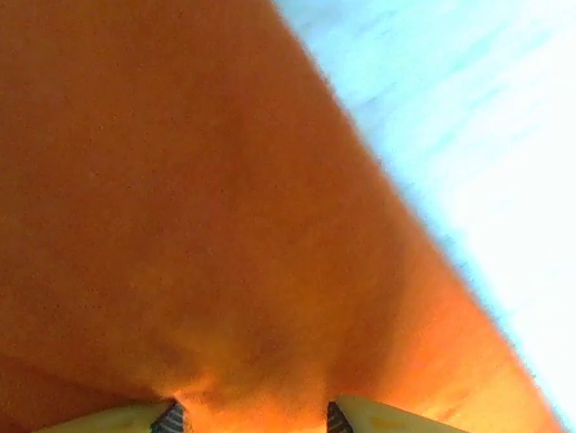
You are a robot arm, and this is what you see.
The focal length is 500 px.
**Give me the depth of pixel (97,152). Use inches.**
That's 2.9 in.

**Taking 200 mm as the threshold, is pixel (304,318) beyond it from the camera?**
No.

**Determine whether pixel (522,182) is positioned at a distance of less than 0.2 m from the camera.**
Yes.

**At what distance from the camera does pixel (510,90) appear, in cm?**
Roughly 10.3 cm.

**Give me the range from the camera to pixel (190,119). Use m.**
Pixel (190,119) sits about 0.076 m away.

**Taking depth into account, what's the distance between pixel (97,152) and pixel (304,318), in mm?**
roughly 47 mm

